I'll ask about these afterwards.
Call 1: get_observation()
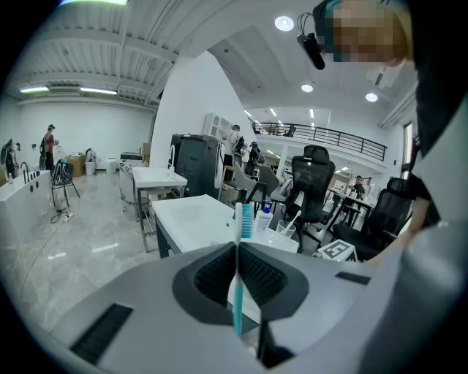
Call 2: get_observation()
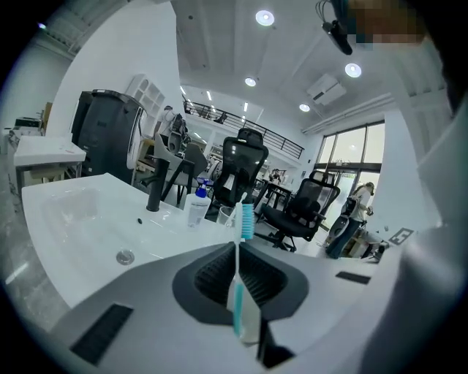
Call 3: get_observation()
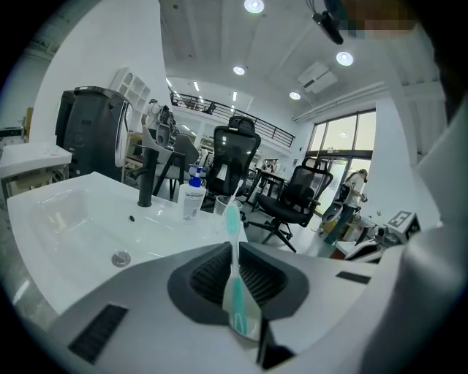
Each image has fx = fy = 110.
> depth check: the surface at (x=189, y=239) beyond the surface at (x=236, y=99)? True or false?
false
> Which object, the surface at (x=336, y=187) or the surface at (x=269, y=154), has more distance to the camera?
the surface at (x=269, y=154)
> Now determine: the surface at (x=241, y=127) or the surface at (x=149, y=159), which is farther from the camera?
the surface at (x=241, y=127)
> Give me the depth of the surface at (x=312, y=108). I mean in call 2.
around 374 cm
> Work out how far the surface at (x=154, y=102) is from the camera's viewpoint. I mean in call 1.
around 263 cm
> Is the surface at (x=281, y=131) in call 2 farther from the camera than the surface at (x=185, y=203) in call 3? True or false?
true
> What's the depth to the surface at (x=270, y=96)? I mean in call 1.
around 467 cm
